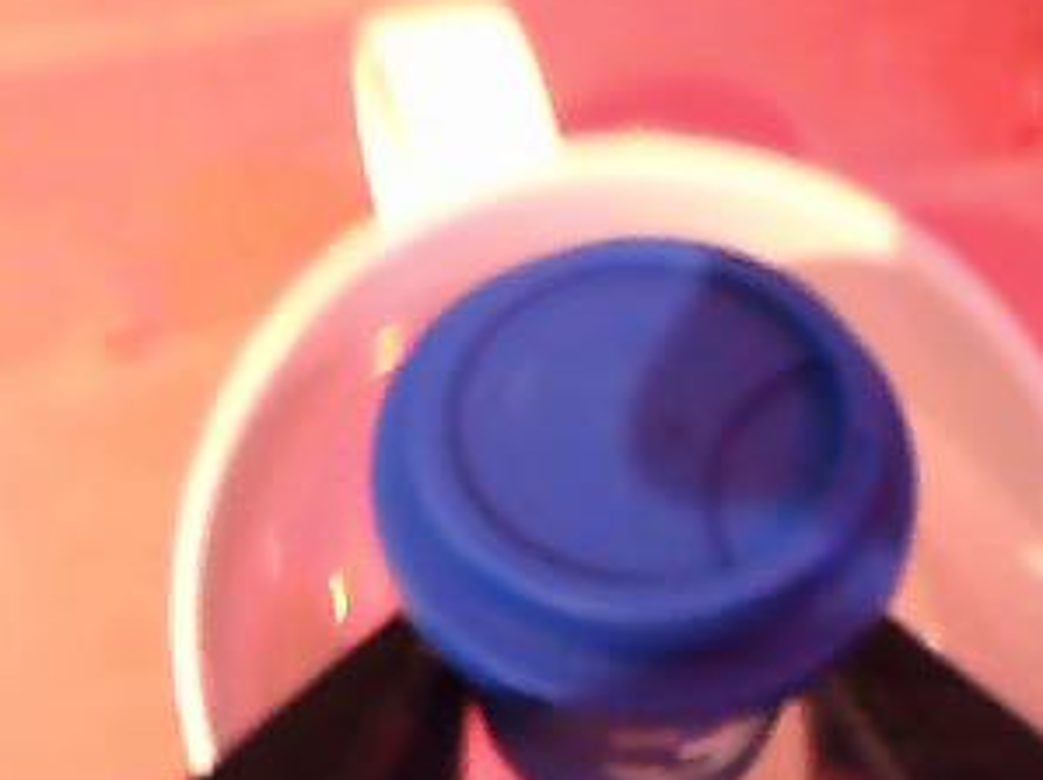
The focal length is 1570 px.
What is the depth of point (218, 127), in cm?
22.4
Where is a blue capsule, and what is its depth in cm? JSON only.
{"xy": [642, 470], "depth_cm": 9.6}
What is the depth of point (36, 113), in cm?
22.1
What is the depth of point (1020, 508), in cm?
14.3
